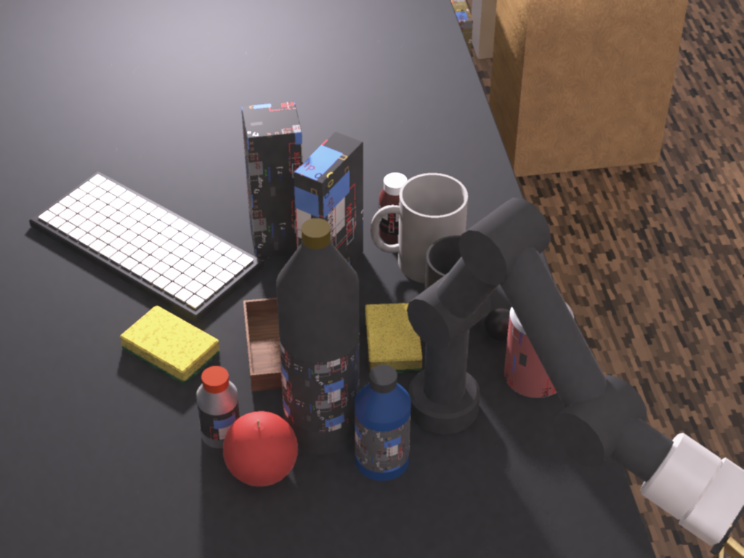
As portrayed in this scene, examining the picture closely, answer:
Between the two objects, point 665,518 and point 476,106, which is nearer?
point 476,106

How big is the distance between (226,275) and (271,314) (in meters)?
0.08

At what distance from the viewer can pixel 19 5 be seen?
91.87 inches

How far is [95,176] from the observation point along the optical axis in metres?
2.00

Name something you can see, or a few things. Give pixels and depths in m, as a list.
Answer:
- mug [423,227]: 1.808 m
- ball [498,324]: 1.773 m

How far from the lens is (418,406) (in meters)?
1.68

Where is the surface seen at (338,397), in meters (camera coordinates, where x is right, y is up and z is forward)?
(-0.037, -0.131, 1.607)

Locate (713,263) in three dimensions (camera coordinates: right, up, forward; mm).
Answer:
(715, 33, 3036)

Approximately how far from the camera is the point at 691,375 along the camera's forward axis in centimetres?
280.7

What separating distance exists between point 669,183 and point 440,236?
1528 mm

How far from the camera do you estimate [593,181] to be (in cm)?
322.7

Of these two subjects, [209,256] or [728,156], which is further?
[728,156]

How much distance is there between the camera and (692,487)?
54.18 inches

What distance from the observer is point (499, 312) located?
1780mm

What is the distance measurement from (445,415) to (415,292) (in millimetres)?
241

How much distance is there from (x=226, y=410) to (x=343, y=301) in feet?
0.72

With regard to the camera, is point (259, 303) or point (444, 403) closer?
point (444, 403)

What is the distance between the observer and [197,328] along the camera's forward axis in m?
1.78
